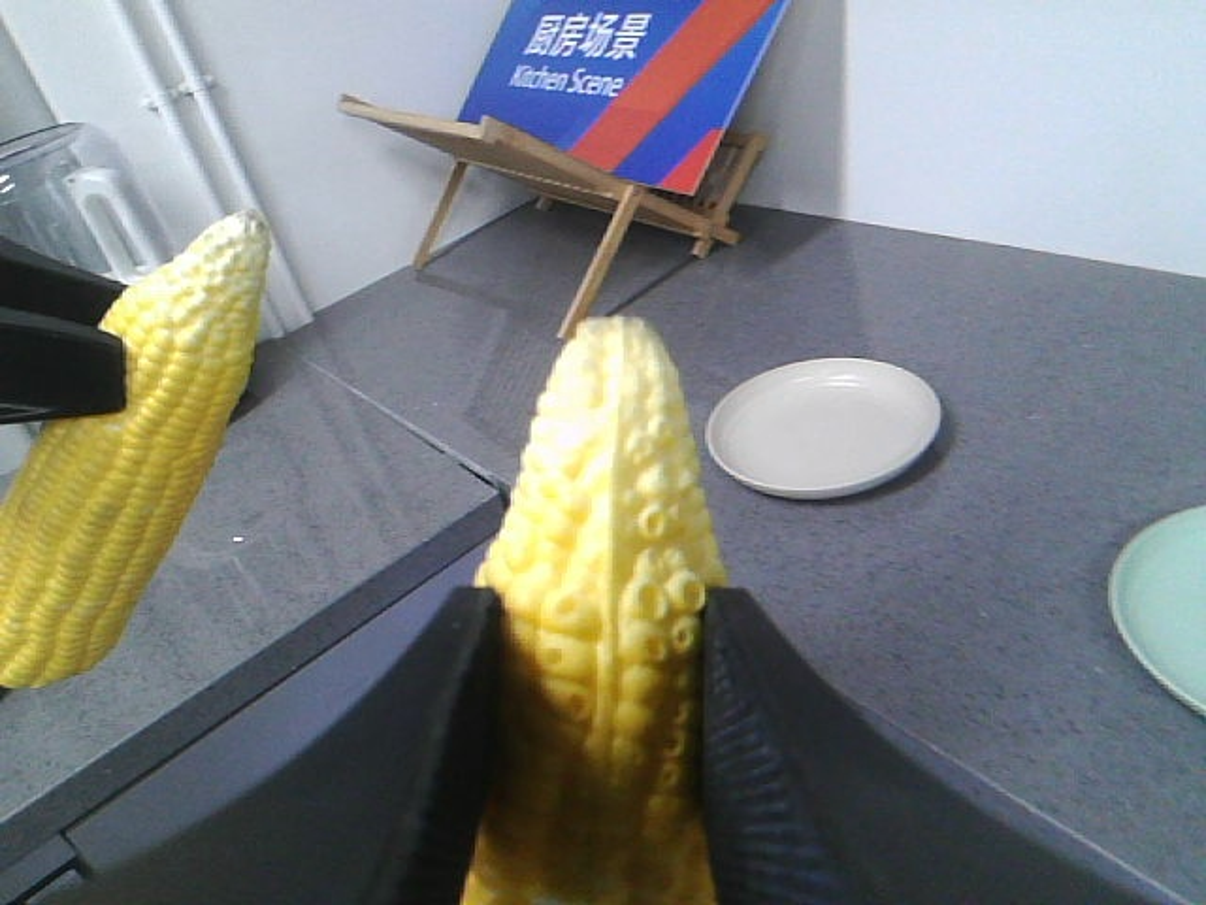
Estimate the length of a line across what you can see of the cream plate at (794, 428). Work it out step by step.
Physical size ≈ 19.8 cm
Edges: (707, 428), (937, 428)
Size in the image = 937 − 707 = 230 px
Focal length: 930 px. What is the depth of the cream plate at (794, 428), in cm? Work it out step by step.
Distance = focal length × physical size ÷ size in the image = 930 × 19.8 ÷ 230 = 80.1 cm
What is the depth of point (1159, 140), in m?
0.870
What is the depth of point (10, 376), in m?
0.244
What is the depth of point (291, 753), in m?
0.854
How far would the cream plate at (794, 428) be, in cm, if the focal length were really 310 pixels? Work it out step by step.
Distance = focal length × physical size ÷ size in the image = 310 × 19.8 ÷ 230 = 26.7 cm
